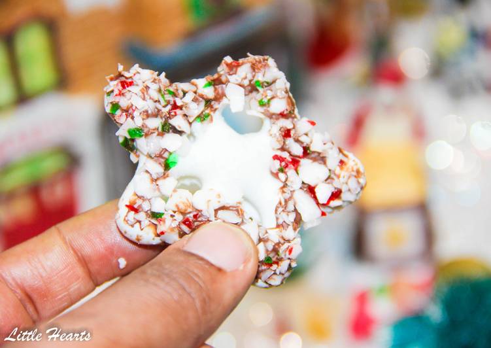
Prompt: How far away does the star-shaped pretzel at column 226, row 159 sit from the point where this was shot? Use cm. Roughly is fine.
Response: Estimated at 17 centimeters.

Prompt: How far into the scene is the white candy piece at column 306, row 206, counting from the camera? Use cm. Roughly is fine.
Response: Depth: 17 centimeters.

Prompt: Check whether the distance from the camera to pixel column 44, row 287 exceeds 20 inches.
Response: Nope.

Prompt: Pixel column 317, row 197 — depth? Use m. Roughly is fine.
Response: 0.17 meters or so.

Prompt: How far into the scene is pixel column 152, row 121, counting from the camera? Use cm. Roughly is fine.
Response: Maybe 16 centimeters.

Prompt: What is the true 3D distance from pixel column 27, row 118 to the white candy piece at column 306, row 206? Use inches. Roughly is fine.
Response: Around 5 inches, point to point.

